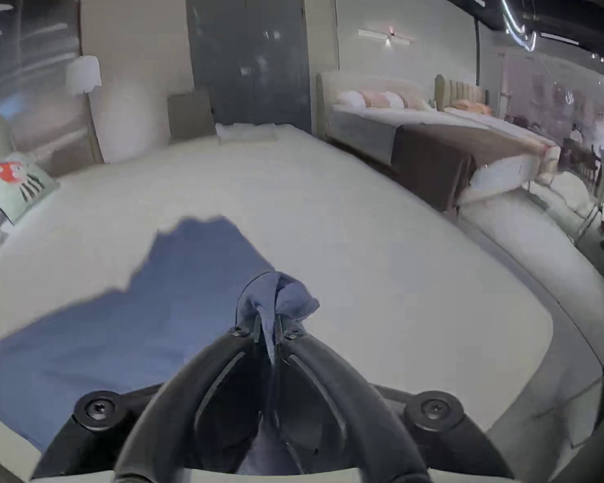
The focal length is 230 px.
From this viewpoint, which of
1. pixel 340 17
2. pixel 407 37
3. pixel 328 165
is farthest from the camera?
pixel 407 37

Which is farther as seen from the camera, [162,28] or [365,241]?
[162,28]

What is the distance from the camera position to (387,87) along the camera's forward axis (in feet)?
8.547

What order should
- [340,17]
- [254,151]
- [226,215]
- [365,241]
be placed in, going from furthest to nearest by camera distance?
[340,17]
[254,151]
[226,215]
[365,241]

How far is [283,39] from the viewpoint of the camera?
6.744 feet

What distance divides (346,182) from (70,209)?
36.86 inches

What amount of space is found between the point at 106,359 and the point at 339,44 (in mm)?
3504

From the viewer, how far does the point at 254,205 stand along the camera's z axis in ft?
1.699

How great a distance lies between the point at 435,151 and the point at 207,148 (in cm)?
138.0

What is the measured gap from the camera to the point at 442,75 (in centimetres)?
287.6

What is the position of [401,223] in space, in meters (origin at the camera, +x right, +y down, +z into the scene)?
(0.211, -0.034, 0.460)

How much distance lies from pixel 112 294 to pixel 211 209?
0.294 metres

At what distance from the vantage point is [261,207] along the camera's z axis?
19.96 inches

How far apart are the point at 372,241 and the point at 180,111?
190.3 centimetres

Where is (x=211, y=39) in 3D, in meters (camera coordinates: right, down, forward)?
(-0.973, -2.293, 1.792)

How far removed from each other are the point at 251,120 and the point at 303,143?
204.9 cm

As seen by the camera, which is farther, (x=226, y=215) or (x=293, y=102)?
(x=293, y=102)

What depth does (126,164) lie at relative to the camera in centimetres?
88.5

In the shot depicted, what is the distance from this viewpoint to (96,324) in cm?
21.5

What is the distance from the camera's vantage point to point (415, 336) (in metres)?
0.263

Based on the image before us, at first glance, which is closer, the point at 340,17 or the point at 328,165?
the point at 328,165

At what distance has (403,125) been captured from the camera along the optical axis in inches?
60.36

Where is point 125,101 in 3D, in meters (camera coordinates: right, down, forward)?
(-2.019, -1.592, 1.783)
